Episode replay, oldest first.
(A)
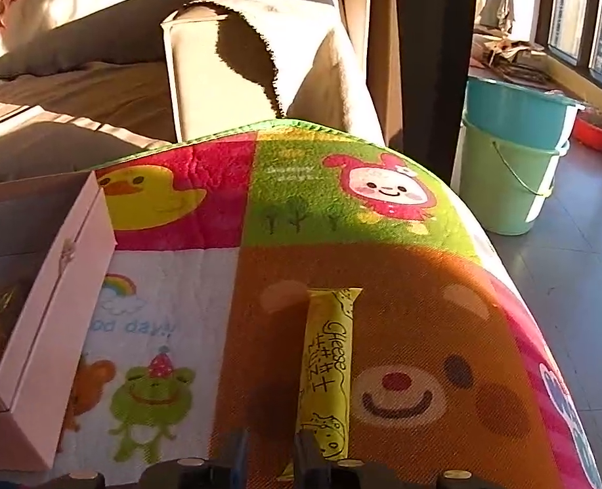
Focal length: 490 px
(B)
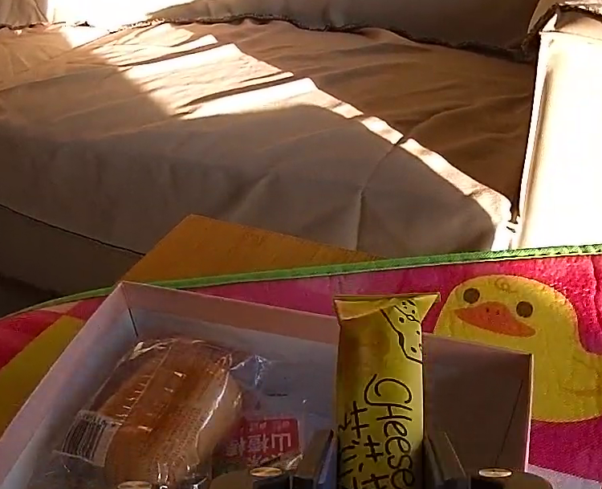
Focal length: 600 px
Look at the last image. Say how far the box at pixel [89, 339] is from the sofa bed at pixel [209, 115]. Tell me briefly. Just about 0.625 metres.
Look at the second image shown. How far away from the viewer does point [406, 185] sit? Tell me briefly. That's 0.685 metres.
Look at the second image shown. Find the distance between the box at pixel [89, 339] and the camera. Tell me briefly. 0.265 metres, roughly.
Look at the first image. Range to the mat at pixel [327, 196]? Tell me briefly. 0.413 metres.
